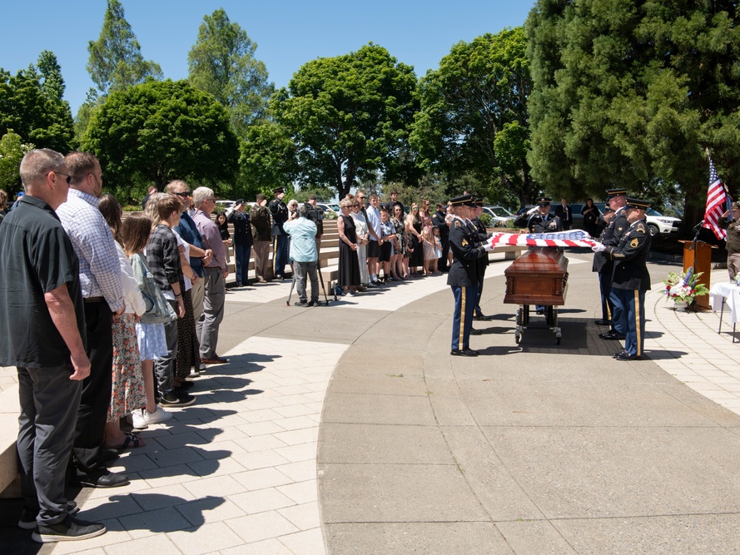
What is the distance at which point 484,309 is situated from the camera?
12752 mm

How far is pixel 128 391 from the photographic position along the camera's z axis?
4.90m

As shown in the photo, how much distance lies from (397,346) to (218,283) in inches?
107

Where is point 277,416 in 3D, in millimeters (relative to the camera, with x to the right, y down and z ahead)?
(-808, 1217, 6139)

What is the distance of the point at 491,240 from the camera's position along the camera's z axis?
921 cm

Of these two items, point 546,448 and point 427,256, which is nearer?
point 546,448

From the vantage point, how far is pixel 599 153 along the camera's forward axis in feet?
70.7

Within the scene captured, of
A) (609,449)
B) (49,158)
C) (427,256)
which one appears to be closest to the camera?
(49,158)

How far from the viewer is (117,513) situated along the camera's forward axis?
4.14m

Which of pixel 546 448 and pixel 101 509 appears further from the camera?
pixel 546 448

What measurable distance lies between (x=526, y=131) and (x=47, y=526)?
36898mm

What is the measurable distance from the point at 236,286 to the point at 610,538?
37.9ft

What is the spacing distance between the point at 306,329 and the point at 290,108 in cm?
4331

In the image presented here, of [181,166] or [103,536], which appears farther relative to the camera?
[181,166]

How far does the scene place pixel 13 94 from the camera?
5183cm

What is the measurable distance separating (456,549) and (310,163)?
5015cm

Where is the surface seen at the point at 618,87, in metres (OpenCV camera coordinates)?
(7.39, -5.63, 20.79)

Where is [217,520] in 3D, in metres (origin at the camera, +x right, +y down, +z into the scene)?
(-0.89, 1.42, 4.09)

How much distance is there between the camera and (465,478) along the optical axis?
4822mm

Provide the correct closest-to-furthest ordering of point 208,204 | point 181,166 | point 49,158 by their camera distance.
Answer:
point 49,158, point 208,204, point 181,166

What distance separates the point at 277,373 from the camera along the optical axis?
25.3ft

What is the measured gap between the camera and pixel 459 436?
5.72 m

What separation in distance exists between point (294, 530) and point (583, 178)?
21.0 metres
